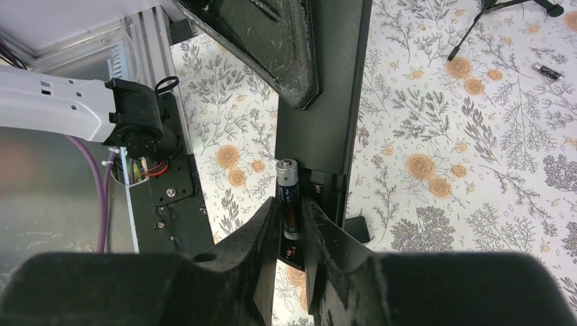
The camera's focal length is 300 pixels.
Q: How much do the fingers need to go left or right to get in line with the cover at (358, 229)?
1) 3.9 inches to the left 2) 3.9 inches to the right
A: 2
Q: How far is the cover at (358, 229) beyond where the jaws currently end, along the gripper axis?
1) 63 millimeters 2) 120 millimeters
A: 2
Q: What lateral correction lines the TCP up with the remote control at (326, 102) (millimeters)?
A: 16 millimeters to the right
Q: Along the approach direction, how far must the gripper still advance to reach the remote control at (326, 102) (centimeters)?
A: 1.9 centimeters
